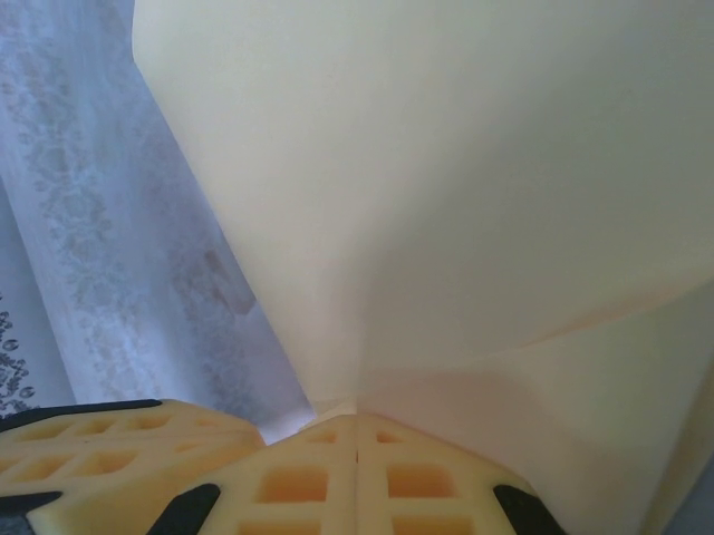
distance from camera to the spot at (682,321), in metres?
0.045 metres

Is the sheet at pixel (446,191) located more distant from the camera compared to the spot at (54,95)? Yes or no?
No

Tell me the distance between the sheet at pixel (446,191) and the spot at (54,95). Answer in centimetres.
23.7 centimetres

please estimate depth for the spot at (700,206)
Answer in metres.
0.043 metres

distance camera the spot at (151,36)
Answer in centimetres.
12.1 centimetres

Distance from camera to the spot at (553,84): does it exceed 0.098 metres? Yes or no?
No

